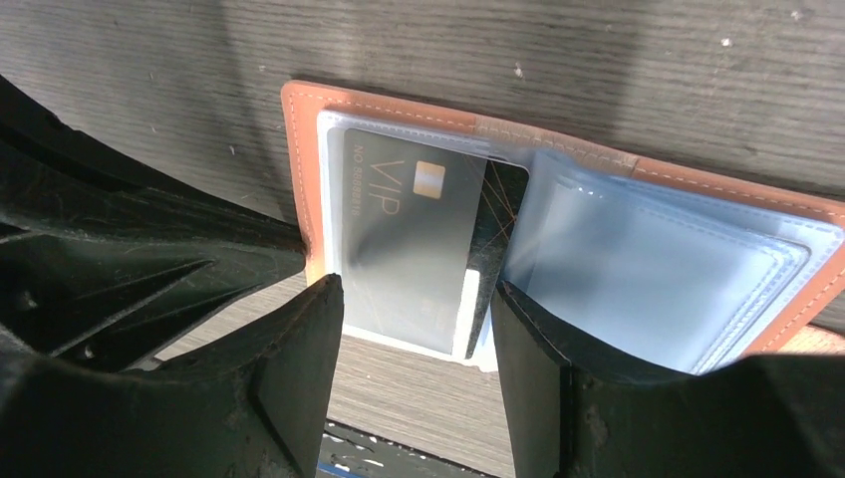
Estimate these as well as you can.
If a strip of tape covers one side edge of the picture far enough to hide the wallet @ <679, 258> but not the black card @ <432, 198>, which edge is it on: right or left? right
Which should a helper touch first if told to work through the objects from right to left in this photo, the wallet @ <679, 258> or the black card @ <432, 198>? the wallet
